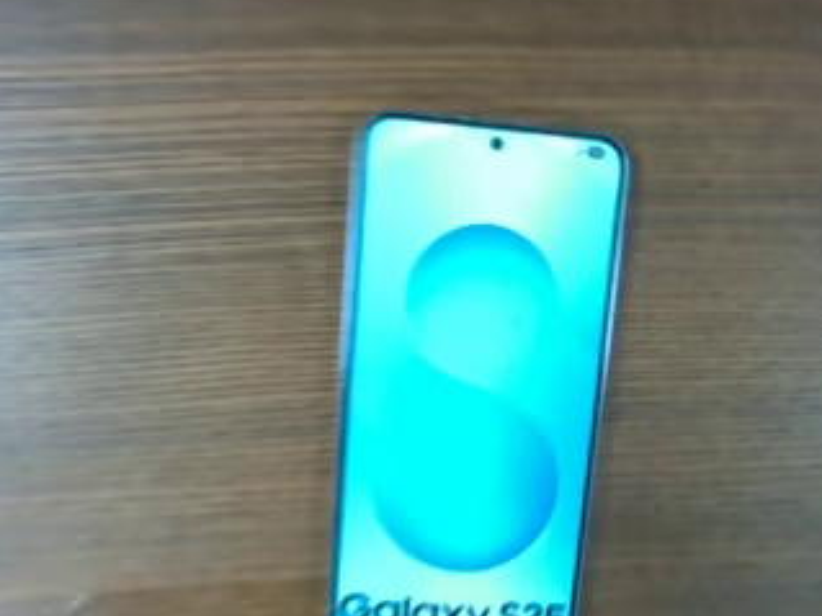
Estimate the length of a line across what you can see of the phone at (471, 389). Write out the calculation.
True span ≈ 7.0 cm
Edges: (344, 377), (600, 402)
Apparent span = √((600 - 344)² + (402 - 377)²) = 257 px
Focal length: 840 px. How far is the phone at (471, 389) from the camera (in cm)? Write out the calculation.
Depth = focal length × true span / apparent span = 840 × 7.0 / 257 = 22.9 cm
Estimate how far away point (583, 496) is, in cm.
23.4
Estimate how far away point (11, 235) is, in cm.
21.5
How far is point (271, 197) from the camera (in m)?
0.220
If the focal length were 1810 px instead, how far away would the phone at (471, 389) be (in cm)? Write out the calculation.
Depth = focal length × true span / apparent span = 1810 × 7.0 / 257 = 49.3 cm
